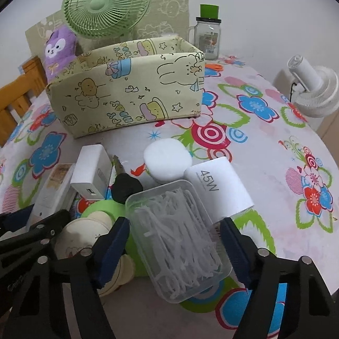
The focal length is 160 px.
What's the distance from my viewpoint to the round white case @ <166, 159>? Approx. 16.1 centimetres
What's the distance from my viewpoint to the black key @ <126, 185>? Approx. 15.3 centimetres
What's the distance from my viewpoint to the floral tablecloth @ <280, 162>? Approx. 17.3 centimetres
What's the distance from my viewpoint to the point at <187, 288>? Approx. 8.9 centimetres
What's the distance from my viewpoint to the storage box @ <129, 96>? Approx. 17.6 centimetres
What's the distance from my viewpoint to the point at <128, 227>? Approx. 10.7 centimetres
